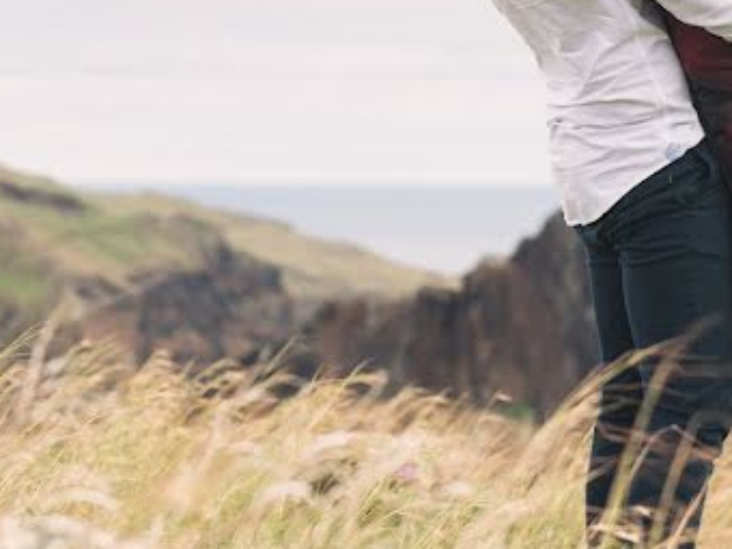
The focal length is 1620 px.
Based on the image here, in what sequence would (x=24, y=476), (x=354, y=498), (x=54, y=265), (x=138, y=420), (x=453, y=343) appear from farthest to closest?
(x=54, y=265) → (x=453, y=343) → (x=138, y=420) → (x=24, y=476) → (x=354, y=498)

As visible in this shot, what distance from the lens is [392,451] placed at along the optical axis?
4964 millimetres

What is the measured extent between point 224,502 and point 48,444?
0.71 metres

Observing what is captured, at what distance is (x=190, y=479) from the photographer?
3482 mm

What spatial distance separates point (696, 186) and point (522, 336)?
24.4 meters

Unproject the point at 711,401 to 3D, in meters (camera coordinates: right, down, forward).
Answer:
(0.93, 0.34, 4.48)

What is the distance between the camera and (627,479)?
15.1 feet

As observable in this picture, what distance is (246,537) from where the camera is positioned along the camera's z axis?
189 inches

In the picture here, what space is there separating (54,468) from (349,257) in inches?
2571

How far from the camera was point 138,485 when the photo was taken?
5821mm

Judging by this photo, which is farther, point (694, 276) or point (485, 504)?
point (485, 504)

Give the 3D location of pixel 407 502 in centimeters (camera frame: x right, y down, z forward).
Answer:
(15, 80, 585)

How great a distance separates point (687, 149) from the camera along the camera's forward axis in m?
4.37

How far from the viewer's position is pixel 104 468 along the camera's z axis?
607 centimetres

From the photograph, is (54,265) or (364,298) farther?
(54,265)

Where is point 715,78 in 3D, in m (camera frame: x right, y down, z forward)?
(0.94, -0.53, 4.40)

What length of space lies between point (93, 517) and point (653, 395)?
69.3 inches

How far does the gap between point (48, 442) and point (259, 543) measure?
1.29m

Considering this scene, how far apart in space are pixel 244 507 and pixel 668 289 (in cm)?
180

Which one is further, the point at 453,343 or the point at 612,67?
the point at 453,343

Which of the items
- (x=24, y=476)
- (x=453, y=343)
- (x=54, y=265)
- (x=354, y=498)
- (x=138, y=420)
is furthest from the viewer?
(x=54, y=265)

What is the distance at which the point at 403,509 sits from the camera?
5.48 metres

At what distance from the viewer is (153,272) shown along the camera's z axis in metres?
53.5
